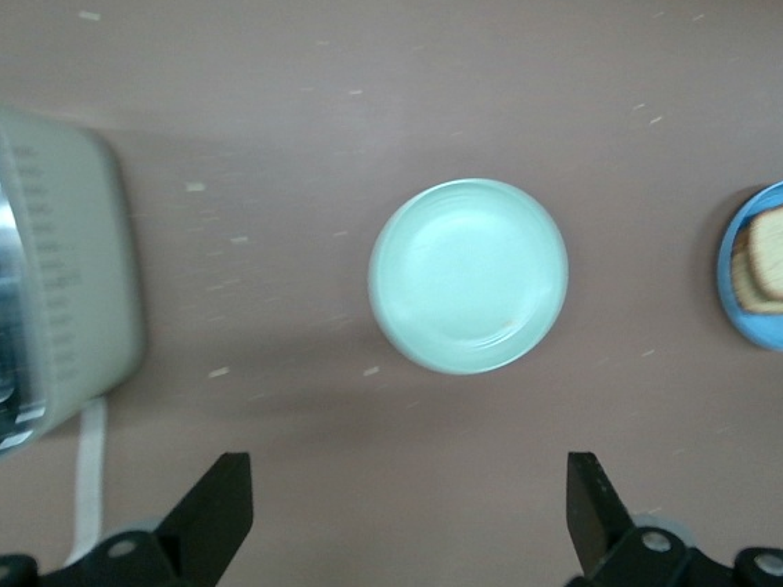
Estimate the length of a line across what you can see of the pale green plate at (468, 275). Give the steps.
Real size ≈ 20.0 cm
Edge pixels: (444, 182), (491, 369)
Apparent size = √((491 - 444)² + (369 - 182)²) = 193 px
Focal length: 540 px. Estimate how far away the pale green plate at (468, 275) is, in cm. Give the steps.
Distance = focal length · real size / apparent size = 540 · 20.0 / 193 = 56.0 cm
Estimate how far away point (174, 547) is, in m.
0.112
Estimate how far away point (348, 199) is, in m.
0.541
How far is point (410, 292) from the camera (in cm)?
55.2
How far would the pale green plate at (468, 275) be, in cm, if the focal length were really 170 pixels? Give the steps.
Distance = focal length · real size / apparent size = 170 · 20.0 / 193 = 17.6 cm
